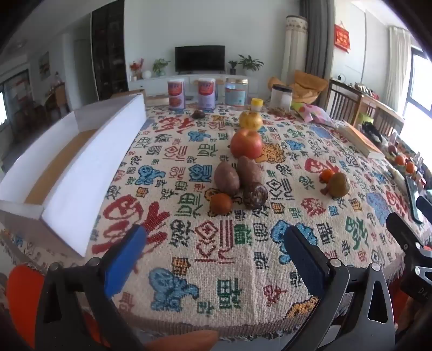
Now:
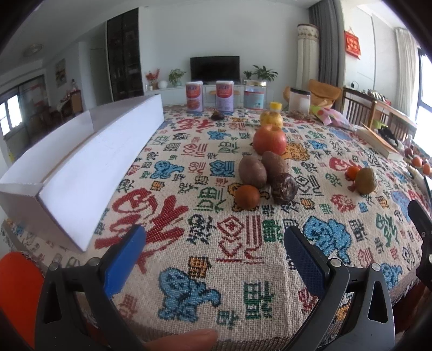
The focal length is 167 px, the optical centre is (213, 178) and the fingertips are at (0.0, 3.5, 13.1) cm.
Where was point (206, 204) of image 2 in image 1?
[186, 209]
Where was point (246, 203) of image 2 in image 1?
[220, 210]
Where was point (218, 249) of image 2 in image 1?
[196, 250]
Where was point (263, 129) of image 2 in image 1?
[240, 134]
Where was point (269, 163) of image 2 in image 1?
[243, 170]
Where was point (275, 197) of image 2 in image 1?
[246, 204]
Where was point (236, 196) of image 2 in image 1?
[211, 202]
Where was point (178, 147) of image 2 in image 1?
[160, 150]
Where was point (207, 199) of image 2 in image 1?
[186, 204]
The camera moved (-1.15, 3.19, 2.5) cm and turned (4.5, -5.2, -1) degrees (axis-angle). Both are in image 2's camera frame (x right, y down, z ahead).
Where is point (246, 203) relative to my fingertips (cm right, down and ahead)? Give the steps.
Same point in image 1: (220, 210)
Lens distortion: small
With the camera's turn undone = (220, 210) rotated by (-4.5, 5.2, 1) degrees = (235, 224)
Disparity in y = 224 - 203 = 21 px
Pixels from centre = 224 - 178 = 46 px
Depth = (focal length × move down - pixels from centre × move ahead) / disparity = (167 × 3.19 - 46 × 2.5) / 21 = (532.73 - 115) / 21 = 417.73 / 21 = 19.9 cm
Right of the camera = (x - centre x) × depth / focal length = (246 - 213) × 19.9 / 167 = 3.9 cm
Down from the camera = (y - centre y) × depth / focal length = (203 - 178) × 19.9 / 167 = 3.0 cm
From the fingertips = (right, down, depth) - fingertips = (3.9, 3.0, 19.9) - (0.0, 3.5, 13.1) = (3.9, -0.5, 6.8) cm
Between the fingers? no
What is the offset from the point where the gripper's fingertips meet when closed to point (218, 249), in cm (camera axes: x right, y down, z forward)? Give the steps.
Same point in image 1: (196, 250)
Lens distortion: too large to triangulate
Depth by eye ≈ 16.6 cm
Right of the camera ≈ 0.5 cm
Down from the camera ≈ 7.4 cm
From the fingertips = (right, down, depth) - fingertips = (0.5, 7.4, 16.6) - (0.0, 3.5, 13.1) = (0.5, 3.9, 3.5) cm
Between the fingers? no
